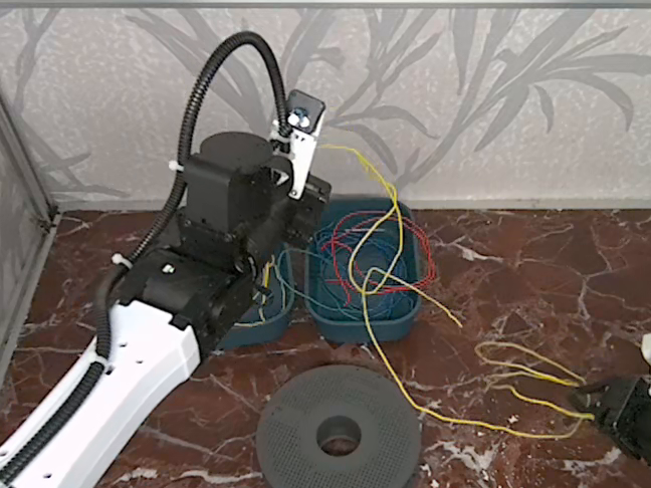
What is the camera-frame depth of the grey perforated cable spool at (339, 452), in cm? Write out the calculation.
Real span ≈ 19.1 cm
Edges: (259, 452), (419, 452)
Apparent span = 419 − 259 = 160 px
Focal length ≈ 740 px
Distance = focal length × real span / apparent span = 740 × 19.1 / 160 = 88.3 cm
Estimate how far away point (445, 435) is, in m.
0.972
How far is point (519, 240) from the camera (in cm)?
120.4
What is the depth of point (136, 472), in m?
0.936
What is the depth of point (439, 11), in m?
1.020
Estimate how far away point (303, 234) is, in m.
0.710
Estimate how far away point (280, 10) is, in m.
1.018
